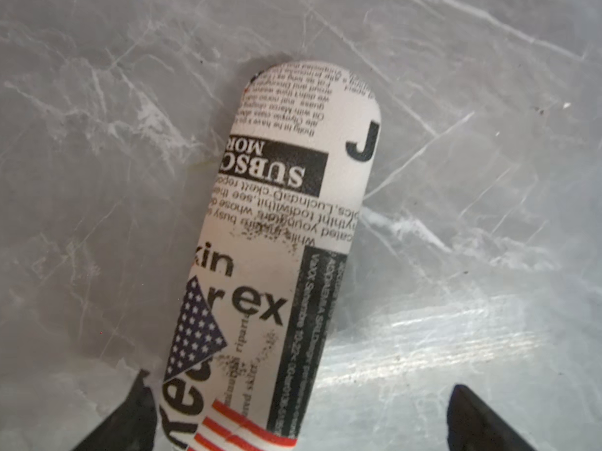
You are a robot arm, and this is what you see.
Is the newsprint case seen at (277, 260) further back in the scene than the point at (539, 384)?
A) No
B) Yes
A
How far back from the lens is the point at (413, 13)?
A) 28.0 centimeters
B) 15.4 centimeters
B
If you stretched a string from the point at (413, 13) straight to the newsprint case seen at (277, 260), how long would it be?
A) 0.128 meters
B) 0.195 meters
A
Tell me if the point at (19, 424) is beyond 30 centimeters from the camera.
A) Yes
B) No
B
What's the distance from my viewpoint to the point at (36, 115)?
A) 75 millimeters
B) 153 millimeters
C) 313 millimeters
B
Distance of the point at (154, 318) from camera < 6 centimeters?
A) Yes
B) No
B
